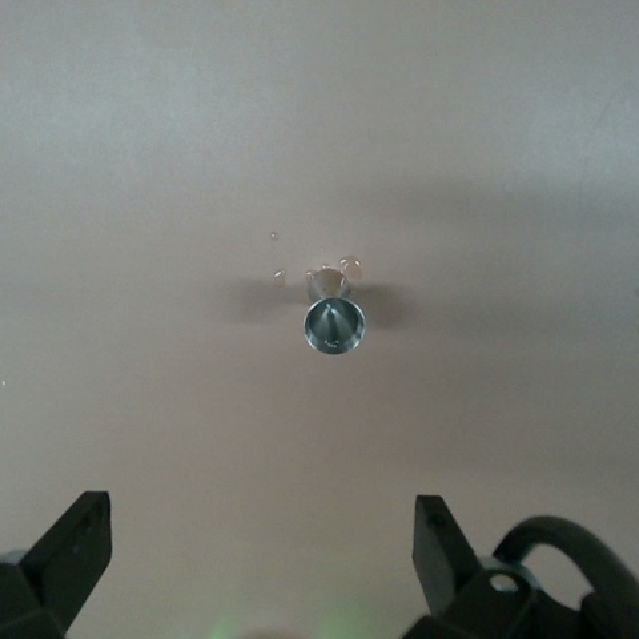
### How much further along its pointing direction must the tool tip go to reach the level of the metal jigger seen at (334, 325)?
The metal jigger seen at (334, 325) is 253 mm ahead.

### lateral/vertical alignment correction for the metal jigger seen at (334, 325)
42 mm to the right and 40 mm up should do it.

